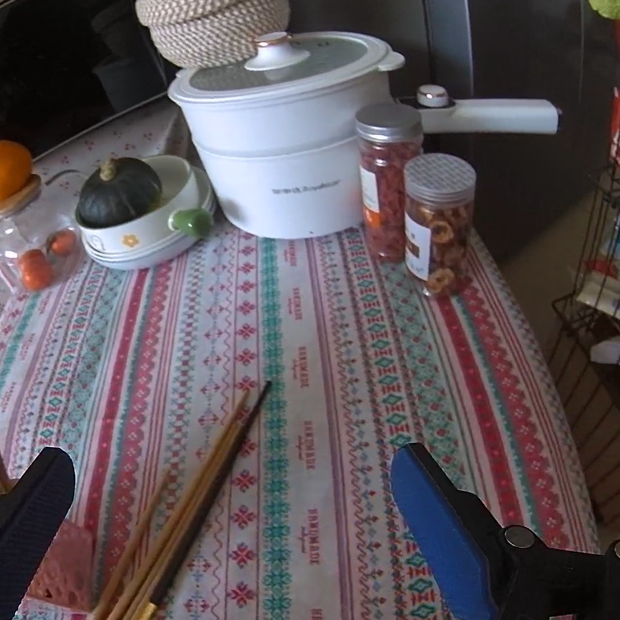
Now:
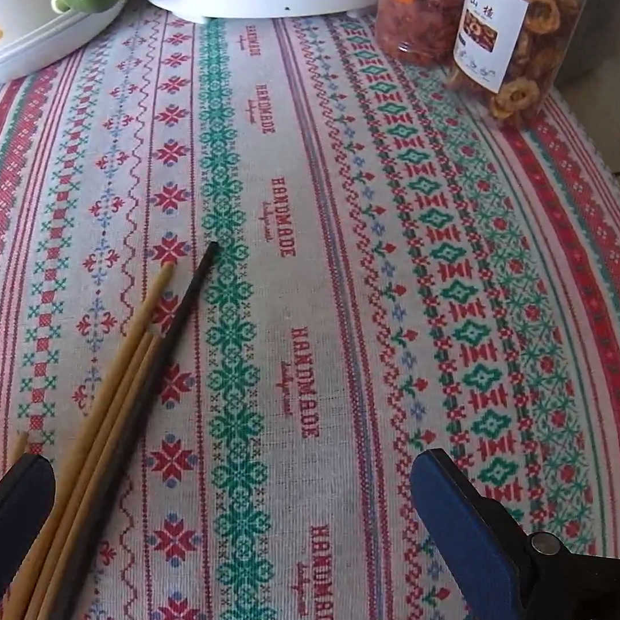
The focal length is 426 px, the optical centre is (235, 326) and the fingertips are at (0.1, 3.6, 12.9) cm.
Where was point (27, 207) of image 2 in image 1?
[165, 357]
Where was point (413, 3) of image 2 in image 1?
[381, 227]
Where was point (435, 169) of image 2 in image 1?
[388, 333]
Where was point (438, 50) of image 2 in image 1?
[401, 252]
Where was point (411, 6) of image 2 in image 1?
[380, 229]
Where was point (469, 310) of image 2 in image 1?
[396, 408]
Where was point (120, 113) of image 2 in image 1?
[216, 304]
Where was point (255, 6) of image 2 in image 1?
[290, 231]
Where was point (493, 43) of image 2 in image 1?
[418, 253]
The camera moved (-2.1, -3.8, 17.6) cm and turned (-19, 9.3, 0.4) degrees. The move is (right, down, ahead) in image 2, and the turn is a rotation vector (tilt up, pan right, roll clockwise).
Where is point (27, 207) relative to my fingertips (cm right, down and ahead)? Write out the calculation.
Same point in image 1: (165, 357)
Lens distortion: too large to triangulate
Estimated depth ≈ 20.1 cm
Right of the camera ≈ -11.0 cm
Down from the camera ≈ -6.3 cm
From the fingertips = (right, down, depth) - fingertips = (-11.0, -6.3, 20.1) - (0.1, 3.6, 12.9) = (-11.1, -9.9, 7.2) cm
Between the fingers? no
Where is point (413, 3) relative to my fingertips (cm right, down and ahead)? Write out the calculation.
Same point in image 1: (381, 227)
Lens distortion: too large to triangulate
Estimated depth ≈ 16.9 cm
Right of the camera ≈ 9.9 cm
Down from the camera ≈ -17.8 cm
From the fingertips = (right, down, depth) - fingertips = (9.9, -17.8, 16.9) - (0.1, 3.6, 12.9) = (9.8, -21.4, 4.0) cm
Between the fingers? no
